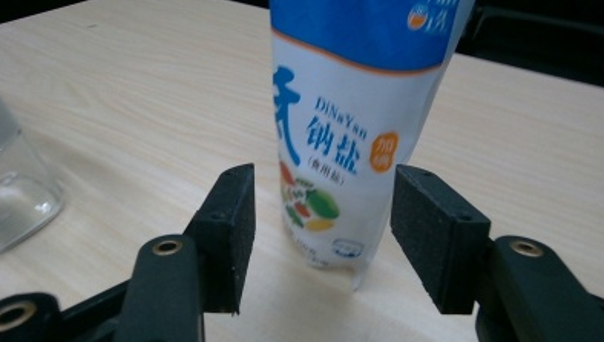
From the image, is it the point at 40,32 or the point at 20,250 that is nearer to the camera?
the point at 20,250

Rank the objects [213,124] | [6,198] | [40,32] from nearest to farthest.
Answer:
[6,198] → [213,124] → [40,32]

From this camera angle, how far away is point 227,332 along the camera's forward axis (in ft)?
0.607

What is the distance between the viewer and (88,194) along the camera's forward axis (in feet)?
0.822

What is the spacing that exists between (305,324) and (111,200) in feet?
0.558

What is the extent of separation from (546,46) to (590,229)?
3.501 ft

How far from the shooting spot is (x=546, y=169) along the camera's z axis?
0.299 meters

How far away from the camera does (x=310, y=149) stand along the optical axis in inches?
5.93

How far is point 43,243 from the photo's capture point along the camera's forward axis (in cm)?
21.8

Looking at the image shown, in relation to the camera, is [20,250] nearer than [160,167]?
Yes

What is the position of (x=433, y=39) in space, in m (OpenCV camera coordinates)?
(0.039, -0.039, 0.099)

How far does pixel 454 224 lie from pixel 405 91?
55mm

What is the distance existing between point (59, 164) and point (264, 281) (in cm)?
20.4

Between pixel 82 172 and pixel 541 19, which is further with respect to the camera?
pixel 541 19

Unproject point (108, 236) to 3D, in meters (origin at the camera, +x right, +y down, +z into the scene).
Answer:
(-0.133, 0.045, 0.224)

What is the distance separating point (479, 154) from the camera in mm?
309

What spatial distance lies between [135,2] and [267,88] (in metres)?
0.371

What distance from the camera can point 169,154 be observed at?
28.8 centimetres

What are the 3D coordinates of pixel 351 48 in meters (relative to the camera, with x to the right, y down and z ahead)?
(0.018, -0.044, 0.118)

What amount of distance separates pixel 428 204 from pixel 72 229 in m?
0.242

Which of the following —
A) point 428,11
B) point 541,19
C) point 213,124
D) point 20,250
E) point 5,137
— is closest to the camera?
point 428,11

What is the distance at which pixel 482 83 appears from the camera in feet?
1.347

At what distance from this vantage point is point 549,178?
0.951ft
